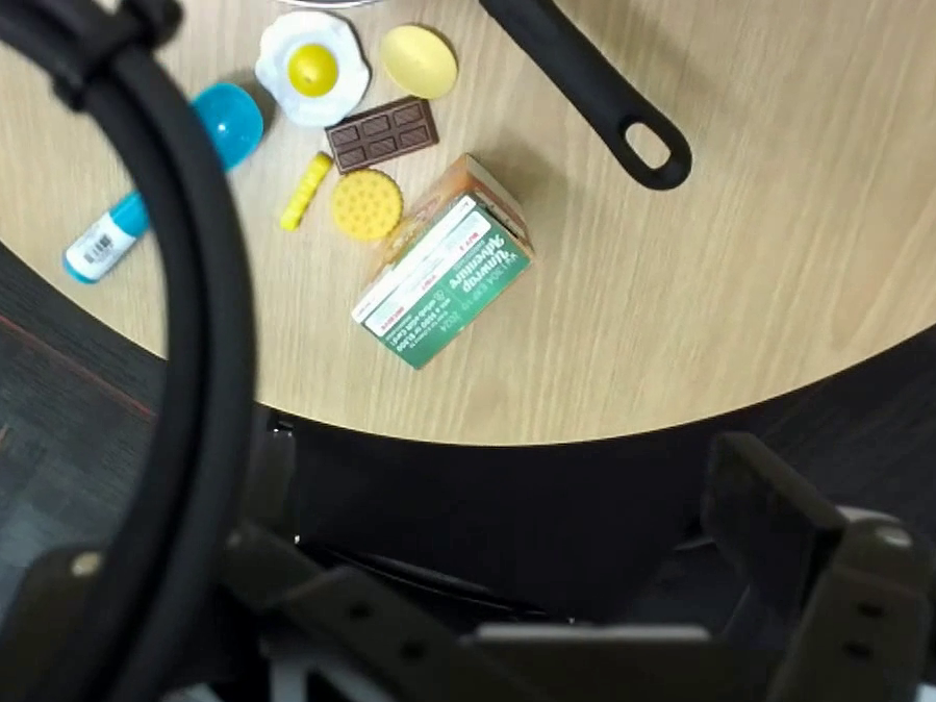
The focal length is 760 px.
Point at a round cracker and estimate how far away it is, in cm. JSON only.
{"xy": [368, 204], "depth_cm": 50.4}
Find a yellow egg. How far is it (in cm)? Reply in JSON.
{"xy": [421, 59], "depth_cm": 46.1}
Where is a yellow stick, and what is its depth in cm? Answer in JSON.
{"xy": [306, 191], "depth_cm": 50.0}
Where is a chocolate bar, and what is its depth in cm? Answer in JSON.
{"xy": [384, 134], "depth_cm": 47.9}
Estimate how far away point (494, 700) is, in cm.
7.5
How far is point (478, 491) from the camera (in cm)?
89.0
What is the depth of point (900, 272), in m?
0.491
